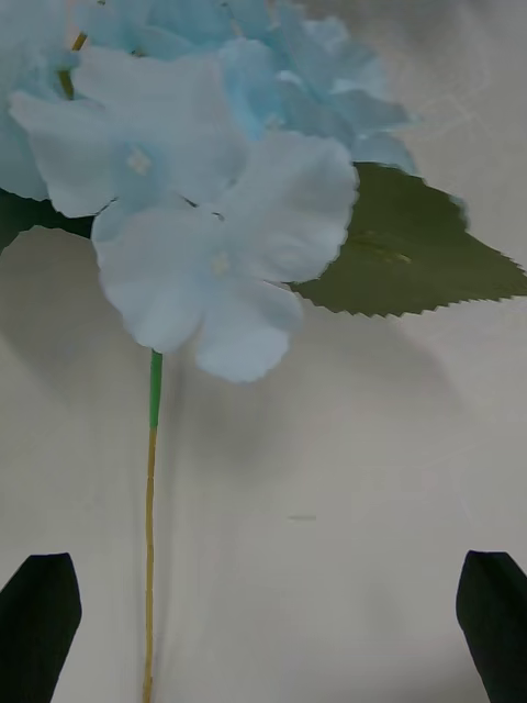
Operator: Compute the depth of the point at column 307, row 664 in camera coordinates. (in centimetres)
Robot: The depth is 18.7 cm.
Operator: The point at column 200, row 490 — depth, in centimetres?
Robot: About 19.4 cm from the camera.
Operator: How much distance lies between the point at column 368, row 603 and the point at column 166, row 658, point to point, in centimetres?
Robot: 9.8 cm
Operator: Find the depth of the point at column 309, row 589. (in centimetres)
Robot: Close to 18.6 cm.
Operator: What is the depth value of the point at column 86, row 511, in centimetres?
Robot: Around 20.5 cm.
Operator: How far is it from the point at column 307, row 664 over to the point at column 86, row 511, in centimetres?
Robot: Somewhere around 12.1 cm.
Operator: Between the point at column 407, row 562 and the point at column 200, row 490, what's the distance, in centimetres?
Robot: Roughly 9.3 cm.
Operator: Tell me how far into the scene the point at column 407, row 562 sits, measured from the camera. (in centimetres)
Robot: Estimated at 17.8 cm.
